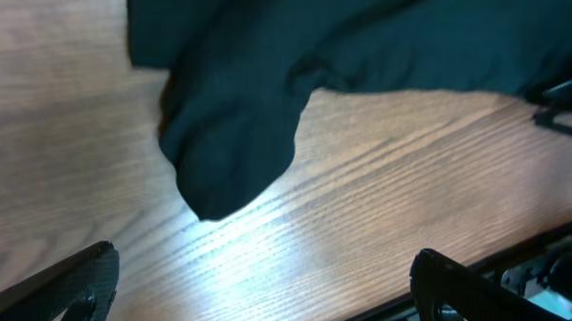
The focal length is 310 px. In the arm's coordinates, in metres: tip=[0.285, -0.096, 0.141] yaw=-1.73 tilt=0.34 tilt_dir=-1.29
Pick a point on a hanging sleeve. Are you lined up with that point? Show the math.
Hanging sleeve: at (232, 149)
Going straight down, the gripper lands at: (204, 136)
Offset right in the image: about 0.021 m
Offset up in the image: about -0.013 m
Image right, in the arm's axes = (cos(yaw), sin(yaw)) = (cos(-1.73), sin(-1.73)) = (-0.159, -0.987)
Image up, in the arm's axes = (-sin(yaw), cos(yaw)) = (0.987, -0.159)
Move = offset right * image right + offset up * image up = 0.021 * (-0.159, -0.987) + (-0.013) * (0.987, -0.159) = (-0.016, -0.019) m
New position = tip + move = (0.285, -0.096) + (-0.016, -0.019) = (0.269, -0.115) m
Length of the move = sqrt((-0.016)^2 + (-0.019)^2) = 0.025 m
Lined up (within 0.02 m)? 0.025 >= 0.02, so no
